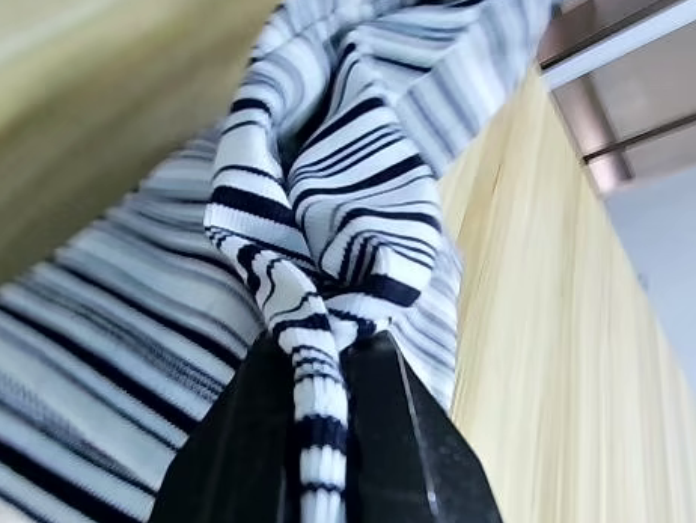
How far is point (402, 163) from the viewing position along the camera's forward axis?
112 mm

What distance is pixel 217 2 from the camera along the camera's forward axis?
8.26 inches

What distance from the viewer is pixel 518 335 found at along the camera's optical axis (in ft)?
1.179

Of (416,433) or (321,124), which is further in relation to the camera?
(321,124)

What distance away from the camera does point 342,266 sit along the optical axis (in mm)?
90

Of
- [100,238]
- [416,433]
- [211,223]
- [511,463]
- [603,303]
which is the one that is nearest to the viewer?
[416,433]

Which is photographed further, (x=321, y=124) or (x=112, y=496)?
(x=321, y=124)

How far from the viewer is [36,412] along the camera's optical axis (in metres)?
0.098

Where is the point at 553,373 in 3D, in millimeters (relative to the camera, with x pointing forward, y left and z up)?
(391, -176, -96)

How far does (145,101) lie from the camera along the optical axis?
6.57 inches

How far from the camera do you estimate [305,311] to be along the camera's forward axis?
0.069 meters

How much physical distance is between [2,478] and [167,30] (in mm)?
163

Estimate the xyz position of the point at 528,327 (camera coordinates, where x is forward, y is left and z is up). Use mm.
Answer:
(377, -148, -55)

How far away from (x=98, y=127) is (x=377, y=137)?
9.5 cm

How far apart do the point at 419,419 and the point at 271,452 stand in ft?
0.067

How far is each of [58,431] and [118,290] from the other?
35 mm

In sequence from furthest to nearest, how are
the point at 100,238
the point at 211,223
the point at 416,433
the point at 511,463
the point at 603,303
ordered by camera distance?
the point at 603,303 > the point at 511,463 > the point at 100,238 > the point at 211,223 > the point at 416,433

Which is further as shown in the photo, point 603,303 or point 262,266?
point 603,303

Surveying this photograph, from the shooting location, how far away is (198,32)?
0.196m

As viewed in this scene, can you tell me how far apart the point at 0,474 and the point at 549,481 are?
1.138 ft

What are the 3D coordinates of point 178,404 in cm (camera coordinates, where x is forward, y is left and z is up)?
(10.2, 3.9, -3.3)

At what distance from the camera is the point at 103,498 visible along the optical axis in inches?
3.80

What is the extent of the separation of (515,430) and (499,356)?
5.2 centimetres
